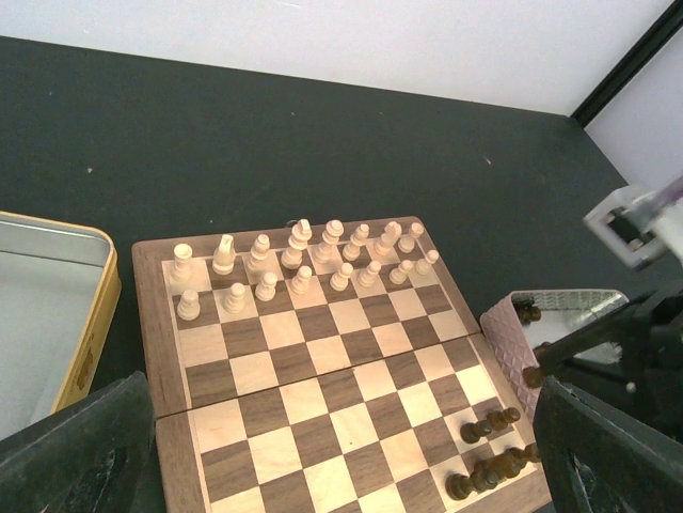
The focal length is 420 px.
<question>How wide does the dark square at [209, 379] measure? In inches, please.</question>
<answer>Around 1.2 inches, I'd say.</answer>
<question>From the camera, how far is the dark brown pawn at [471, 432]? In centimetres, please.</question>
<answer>32.4 centimetres or so.</answer>
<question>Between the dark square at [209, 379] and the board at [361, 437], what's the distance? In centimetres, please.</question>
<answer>11.7 centimetres</answer>
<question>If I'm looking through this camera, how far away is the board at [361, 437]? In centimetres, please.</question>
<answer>I'd say 30.5 centimetres.</answer>
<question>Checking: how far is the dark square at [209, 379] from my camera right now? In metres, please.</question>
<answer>The depth is 0.293 metres.</answer>
